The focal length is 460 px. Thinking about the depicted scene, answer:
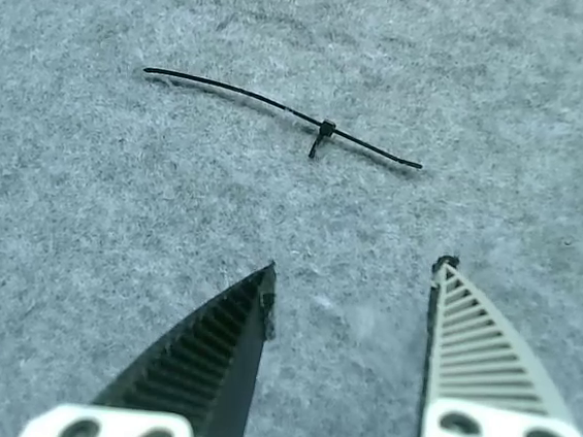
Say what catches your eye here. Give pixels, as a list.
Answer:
- black cable tie (325, 128)

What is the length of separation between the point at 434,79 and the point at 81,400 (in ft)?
0.53

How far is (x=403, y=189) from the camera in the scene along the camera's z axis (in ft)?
0.51

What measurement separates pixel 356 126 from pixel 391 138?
0.01 meters

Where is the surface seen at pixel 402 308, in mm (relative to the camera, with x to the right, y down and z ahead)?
(35, 28, 148)

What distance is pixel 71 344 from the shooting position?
163 mm

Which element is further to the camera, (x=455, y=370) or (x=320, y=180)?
(x=320, y=180)

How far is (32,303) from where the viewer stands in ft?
0.55

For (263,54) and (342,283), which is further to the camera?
(263,54)

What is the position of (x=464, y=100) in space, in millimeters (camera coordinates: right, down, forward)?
(59, -40, 159)

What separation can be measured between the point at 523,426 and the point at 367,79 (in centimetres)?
12.4

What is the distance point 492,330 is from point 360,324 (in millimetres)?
53

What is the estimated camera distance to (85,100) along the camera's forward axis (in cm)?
18.4

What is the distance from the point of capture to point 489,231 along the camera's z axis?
0.486 feet

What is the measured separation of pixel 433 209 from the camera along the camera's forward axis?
153 mm

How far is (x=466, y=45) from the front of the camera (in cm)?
16.3

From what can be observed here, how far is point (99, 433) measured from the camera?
75 millimetres

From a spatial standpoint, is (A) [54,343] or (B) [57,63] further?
(B) [57,63]
